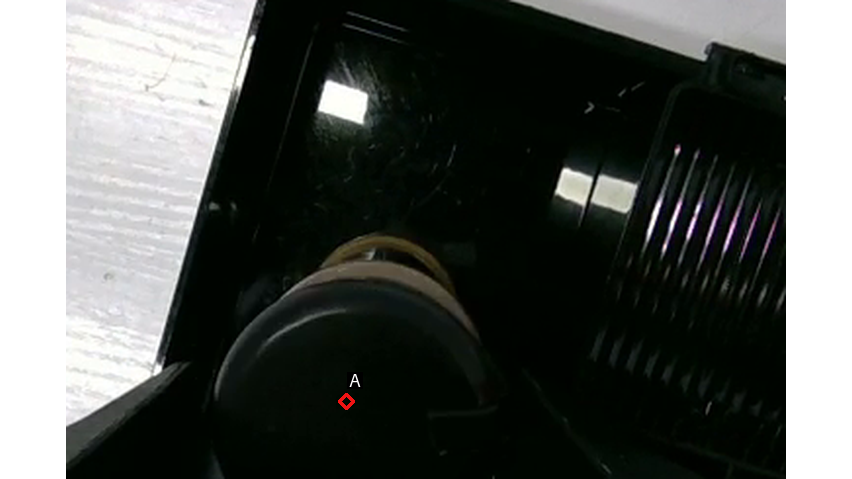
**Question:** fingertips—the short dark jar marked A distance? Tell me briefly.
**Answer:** About 4.6 cm from the short dark jar marked A.

